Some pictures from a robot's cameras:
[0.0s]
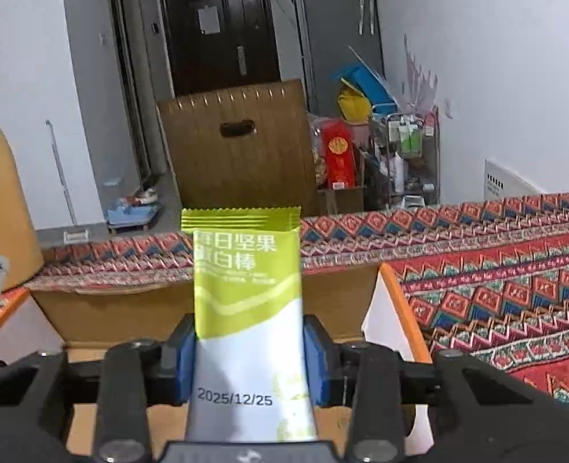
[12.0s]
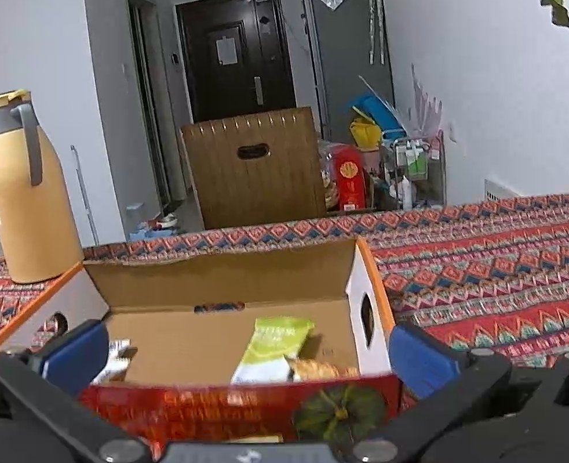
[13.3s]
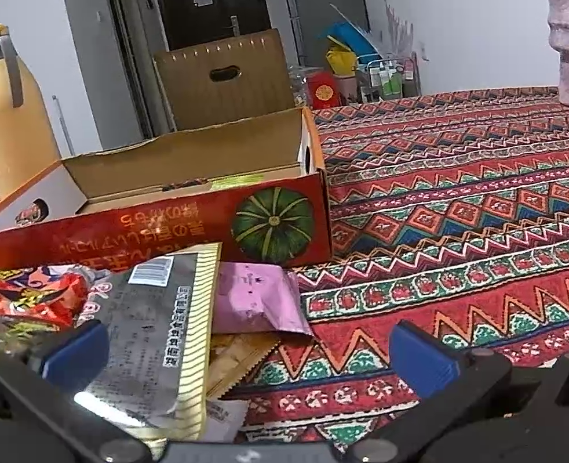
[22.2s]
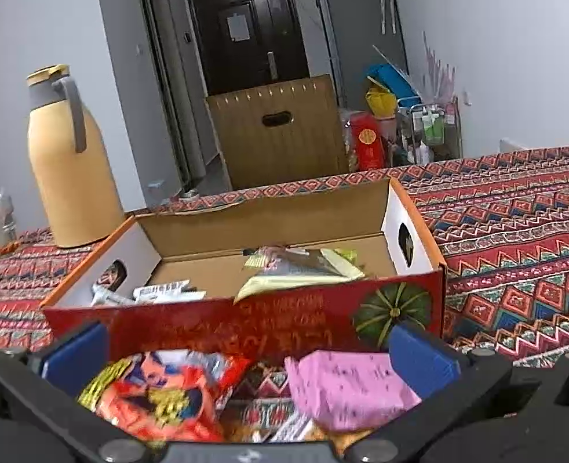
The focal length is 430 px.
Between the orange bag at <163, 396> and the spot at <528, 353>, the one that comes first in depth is the orange bag at <163, 396>.
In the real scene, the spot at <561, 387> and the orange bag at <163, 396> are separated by 0.7 ft, point to point.
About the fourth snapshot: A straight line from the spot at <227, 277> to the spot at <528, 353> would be 1.1 ft long.
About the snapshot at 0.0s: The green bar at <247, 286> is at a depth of 0.4 ft.
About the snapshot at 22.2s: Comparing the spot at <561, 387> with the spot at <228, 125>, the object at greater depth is the spot at <228, 125>.
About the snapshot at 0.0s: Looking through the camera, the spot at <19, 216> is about 1.7 ft away.
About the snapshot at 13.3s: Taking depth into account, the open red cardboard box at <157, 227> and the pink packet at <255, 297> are 0.3 ft apart.
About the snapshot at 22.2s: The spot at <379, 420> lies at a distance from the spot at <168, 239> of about 1.2 ft.
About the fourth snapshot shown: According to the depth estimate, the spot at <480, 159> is 2.3 ft from the camera.
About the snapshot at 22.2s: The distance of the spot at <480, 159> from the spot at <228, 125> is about 2.5 ft.
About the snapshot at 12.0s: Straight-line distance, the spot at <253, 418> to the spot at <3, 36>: 10.6 ft.
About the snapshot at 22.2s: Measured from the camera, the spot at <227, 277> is 1.6 ft away.
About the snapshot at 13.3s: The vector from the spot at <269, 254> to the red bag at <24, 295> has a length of 0.5 ft.
